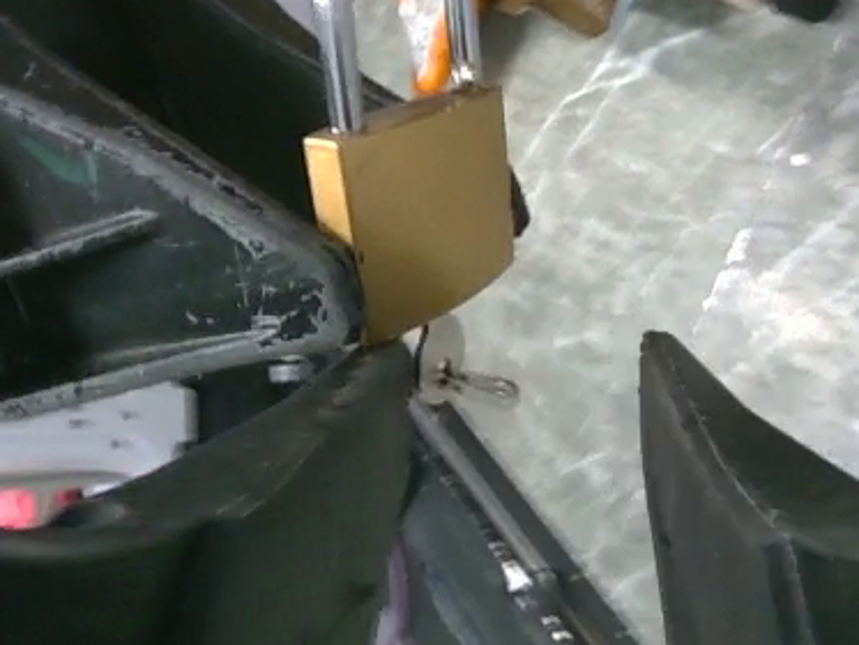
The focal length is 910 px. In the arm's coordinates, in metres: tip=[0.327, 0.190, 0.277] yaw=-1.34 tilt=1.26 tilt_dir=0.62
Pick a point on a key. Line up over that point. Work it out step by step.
Key: at (443, 378)
Where the gripper would land: (523, 349)
Error right in the picture ≈ -0.012 m
Error up in the picture ≈ -0.006 m
Picture right, in the arm's axes = (cos(yaw), sin(yaw)) = (cos(-1.34), sin(-1.34)) = (0.229, -0.973)
Picture up, in the arm's axes = (-sin(yaw), cos(yaw)) = (0.973, 0.229)
Move = error right × picture right + error up × picture up = -0.012 × (0.229, -0.973) + (-0.006) × (0.973, 0.229) = (-0.009, 0.010) m
Target = tip + move = (0.327, 0.190) + (-0.009, 0.010) = (0.318, 0.200) m
Distance to move = √((-0.009)² + 0.010²) = 0.013 m
Lined up before moving (within 0.02 m)? 0.013 < 0.02, so yes
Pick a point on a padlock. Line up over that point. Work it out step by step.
Padlock: at (408, 178)
Where the gripper would land: (523, 349)
Error right in the picture ≈ 0.007 m (measured in the arm's xy plane; from this camera angle, the point appears left of the landing spot)
Error up in the picture ≈ 0.022 m
Picture right, in the arm's axes = (cos(yaw), sin(yaw)) = (cos(-1.34), sin(-1.34)) = (0.229, -0.973)
Picture up, in the arm's axes = (-sin(yaw), cos(yaw)) = (0.973, 0.229)
Move = error right × picture right + error up × picture up = 0.007 × (0.229, -0.973) + 0.022 × (0.973, 0.229) = (0.023, -0.002) m
Target = tip + move = (0.327, 0.190) + (0.023, -0.002) = (0.350, 0.188) m
Distance to move = √(0.023² + (-0.002)²) = 0.023 m
Lined up before moving (within 0.02 m)? 0.023 ≥ 0.02, so no
